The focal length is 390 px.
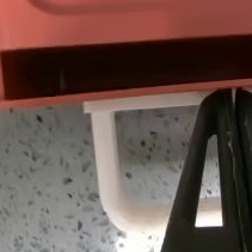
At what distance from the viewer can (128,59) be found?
0.156 metres

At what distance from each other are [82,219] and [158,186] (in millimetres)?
38

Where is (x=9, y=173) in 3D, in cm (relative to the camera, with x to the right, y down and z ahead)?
(-5.2, 2.2, 19.0)

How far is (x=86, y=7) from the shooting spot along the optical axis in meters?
0.101

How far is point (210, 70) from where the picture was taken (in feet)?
0.505

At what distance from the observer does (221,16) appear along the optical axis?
0.098 meters

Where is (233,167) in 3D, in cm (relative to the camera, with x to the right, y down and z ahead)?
(2.5, 1.0, 8.8)

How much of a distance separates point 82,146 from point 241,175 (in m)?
0.109

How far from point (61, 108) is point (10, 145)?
0.094 ft

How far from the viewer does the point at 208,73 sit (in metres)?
0.154

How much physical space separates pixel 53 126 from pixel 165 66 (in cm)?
6.2

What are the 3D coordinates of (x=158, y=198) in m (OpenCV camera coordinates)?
(0.016, 0.035, 0.186)

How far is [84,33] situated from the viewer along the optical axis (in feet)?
0.329

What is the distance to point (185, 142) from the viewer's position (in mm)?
181

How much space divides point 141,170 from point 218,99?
0.084 metres

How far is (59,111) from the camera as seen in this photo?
184 mm

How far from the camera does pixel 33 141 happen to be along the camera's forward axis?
187mm

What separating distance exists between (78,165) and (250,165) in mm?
113
